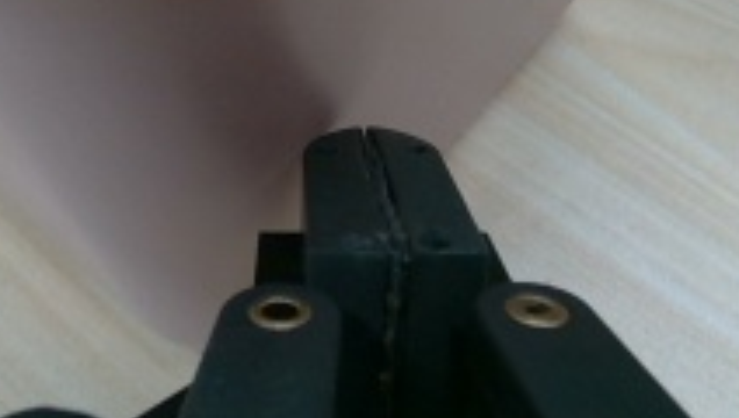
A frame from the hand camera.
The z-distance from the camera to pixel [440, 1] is 4.5 inches.
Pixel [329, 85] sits 3.7 inches from the camera.
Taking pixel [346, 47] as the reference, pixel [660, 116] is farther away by 4.2 inches.
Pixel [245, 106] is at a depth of 3.3 inches.
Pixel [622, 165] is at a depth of 7.5 inches.
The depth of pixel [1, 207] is 6.8 inches.
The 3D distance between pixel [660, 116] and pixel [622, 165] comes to 0.8 inches.
